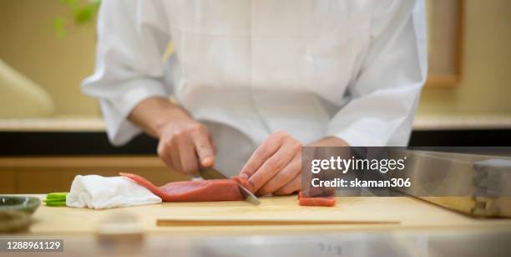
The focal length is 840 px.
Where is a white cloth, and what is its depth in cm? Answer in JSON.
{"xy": [108, 192], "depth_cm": 120.2}
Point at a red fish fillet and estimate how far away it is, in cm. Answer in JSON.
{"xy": [194, 189], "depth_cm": 125.9}
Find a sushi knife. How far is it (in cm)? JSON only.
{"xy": [221, 176], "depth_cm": 135.4}
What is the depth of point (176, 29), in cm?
158.0
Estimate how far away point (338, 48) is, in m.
1.52
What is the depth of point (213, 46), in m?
1.56
